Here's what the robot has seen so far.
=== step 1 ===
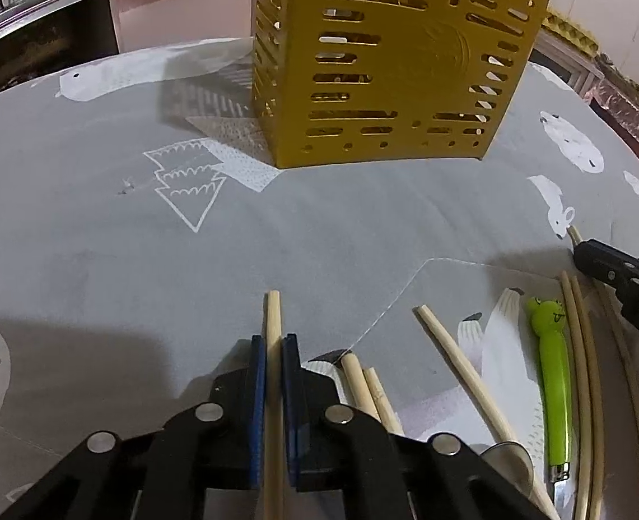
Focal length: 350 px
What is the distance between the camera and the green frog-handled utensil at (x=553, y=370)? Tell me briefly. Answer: Close to 12.8 centimetres.
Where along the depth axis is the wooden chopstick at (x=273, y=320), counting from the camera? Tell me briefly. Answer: Close to 12.6 centimetres.
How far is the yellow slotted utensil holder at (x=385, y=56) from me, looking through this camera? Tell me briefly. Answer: About 13.9 centimetres from the camera.
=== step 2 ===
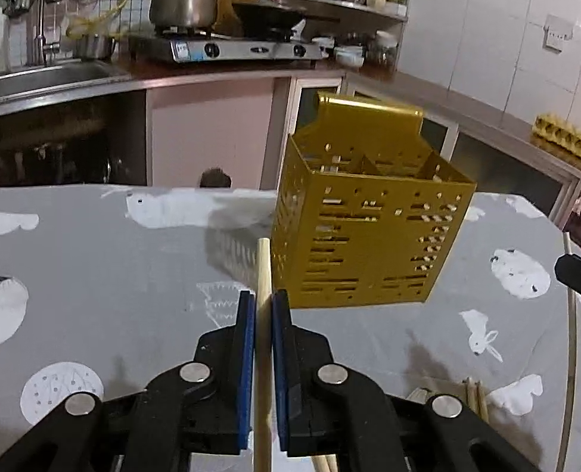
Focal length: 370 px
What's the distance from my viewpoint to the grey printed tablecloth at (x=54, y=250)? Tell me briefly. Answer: 30.3 centimetres or so.
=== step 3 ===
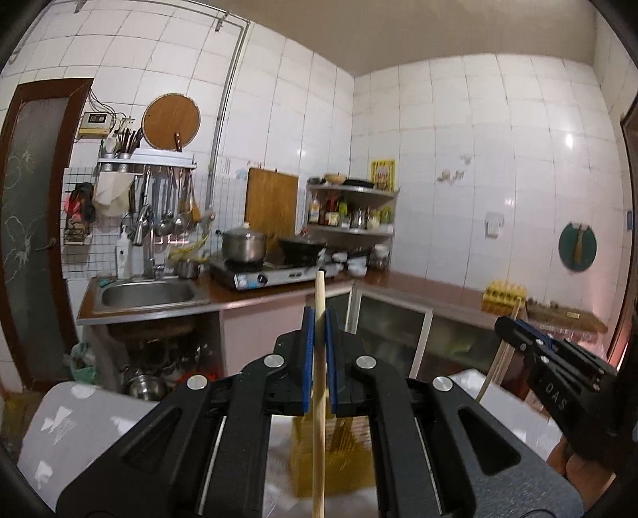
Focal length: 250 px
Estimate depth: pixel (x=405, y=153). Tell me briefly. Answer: 189.3 centimetres.
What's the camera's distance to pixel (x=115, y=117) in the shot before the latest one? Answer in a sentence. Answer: Pixel (x=115, y=117) in the shot before the latest one sits about 97.8 centimetres away.
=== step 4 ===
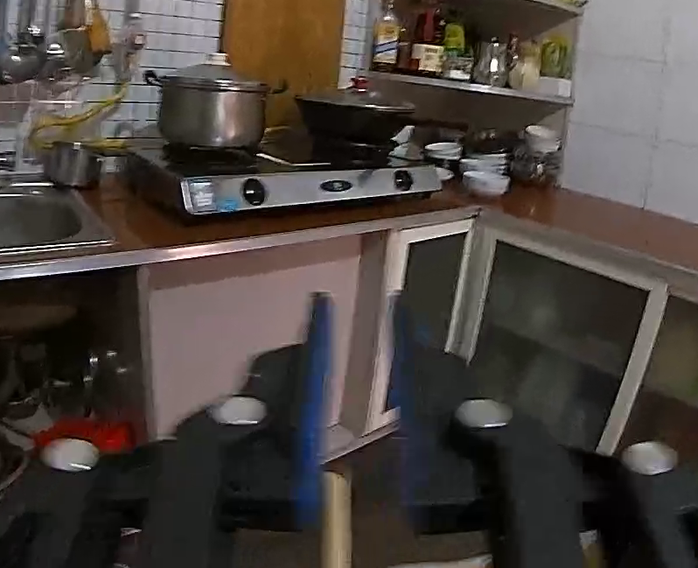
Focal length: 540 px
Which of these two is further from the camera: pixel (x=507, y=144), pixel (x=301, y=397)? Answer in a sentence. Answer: Pixel (x=507, y=144) is the farther one.
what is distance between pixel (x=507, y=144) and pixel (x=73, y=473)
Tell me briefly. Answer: About 193.4 centimetres apart.
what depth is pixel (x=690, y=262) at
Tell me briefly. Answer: 107.0 centimetres.
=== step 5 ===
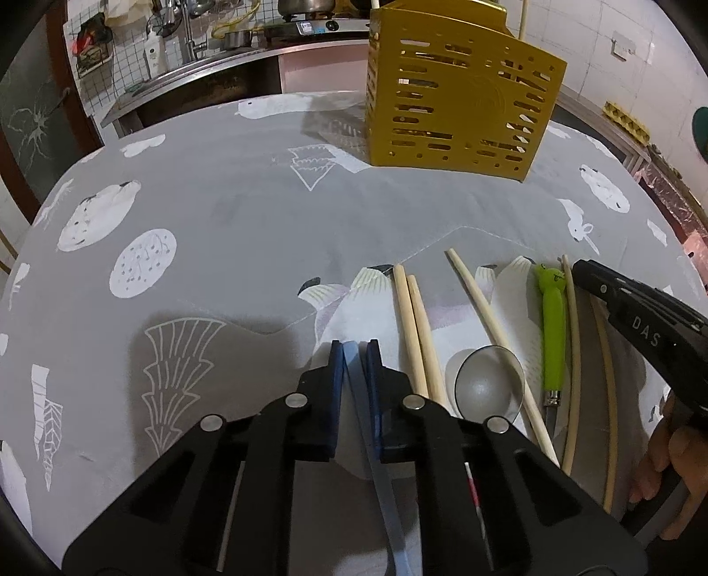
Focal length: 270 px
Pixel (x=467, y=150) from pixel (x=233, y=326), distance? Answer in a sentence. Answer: My estimate is 21.4 centimetres.
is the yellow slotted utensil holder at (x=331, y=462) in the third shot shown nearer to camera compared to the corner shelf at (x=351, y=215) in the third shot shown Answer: Yes.
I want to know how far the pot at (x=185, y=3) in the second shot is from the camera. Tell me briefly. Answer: Close to 100.8 centimetres.
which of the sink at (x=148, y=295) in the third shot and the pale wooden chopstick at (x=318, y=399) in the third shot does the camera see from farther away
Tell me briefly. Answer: The sink, by depth.
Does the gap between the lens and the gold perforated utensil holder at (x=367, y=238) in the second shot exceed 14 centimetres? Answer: Yes.
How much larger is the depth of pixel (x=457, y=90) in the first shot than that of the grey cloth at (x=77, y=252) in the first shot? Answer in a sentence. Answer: It's 3.9 centimetres farther away.
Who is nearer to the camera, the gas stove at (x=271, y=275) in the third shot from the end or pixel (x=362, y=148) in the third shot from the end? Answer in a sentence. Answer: The gas stove at (x=271, y=275) in the third shot from the end is closer.
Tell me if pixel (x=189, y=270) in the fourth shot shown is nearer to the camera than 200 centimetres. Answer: Yes.
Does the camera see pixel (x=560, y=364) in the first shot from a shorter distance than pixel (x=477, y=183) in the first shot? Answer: Yes.
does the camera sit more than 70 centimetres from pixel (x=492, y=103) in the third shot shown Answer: Yes.
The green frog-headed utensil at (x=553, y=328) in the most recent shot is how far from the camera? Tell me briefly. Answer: About 12.3 centimetres from the camera.
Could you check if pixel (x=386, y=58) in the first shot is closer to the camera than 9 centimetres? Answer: No.
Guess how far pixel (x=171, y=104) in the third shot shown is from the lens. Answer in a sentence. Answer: It's about 106.0 centimetres away.
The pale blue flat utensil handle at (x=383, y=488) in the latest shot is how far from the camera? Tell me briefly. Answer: Looks like 9.0 centimetres.
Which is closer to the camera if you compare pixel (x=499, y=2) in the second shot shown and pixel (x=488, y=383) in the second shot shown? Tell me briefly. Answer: Going with pixel (x=488, y=383) in the second shot shown.
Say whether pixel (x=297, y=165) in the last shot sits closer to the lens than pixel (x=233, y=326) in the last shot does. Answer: No.
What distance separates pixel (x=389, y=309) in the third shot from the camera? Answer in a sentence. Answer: Pixel (x=389, y=309) in the third shot sits about 144.4 centimetres away.
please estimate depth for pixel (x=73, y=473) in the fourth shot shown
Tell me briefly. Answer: Close to 6.8 centimetres.
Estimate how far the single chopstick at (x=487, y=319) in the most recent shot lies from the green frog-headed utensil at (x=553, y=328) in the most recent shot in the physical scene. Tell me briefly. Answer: Somewhere around 4.3 centimetres.
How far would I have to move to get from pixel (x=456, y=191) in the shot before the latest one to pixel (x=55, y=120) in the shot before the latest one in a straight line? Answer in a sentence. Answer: They're about 109.8 centimetres apart.
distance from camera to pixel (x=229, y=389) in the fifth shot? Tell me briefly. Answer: About 11.2 centimetres.
